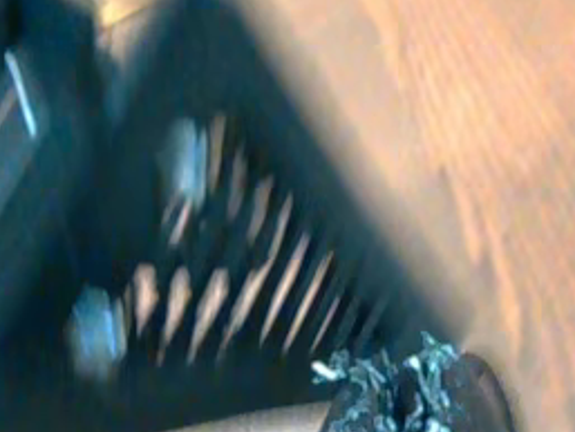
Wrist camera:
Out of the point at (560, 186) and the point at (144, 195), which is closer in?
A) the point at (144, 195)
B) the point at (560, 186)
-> A) the point at (144, 195)
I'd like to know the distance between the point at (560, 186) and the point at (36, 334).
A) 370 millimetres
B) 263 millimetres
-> A) 370 millimetres
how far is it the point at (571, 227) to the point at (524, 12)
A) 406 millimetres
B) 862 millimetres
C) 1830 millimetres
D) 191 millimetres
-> D) 191 millimetres
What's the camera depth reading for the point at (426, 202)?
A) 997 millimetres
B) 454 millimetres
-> B) 454 millimetres
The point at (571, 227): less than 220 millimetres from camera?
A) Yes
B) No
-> B) No
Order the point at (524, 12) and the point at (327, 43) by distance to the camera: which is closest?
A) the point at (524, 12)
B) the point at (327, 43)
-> A) the point at (524, 12)
